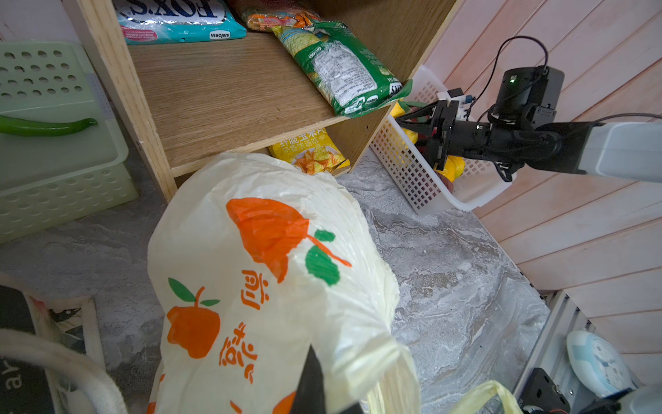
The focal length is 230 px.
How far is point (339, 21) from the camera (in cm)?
35.3
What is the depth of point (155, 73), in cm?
21.7
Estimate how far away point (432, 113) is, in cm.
40.7
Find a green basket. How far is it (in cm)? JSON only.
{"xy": [65, 177], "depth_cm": 23.8}
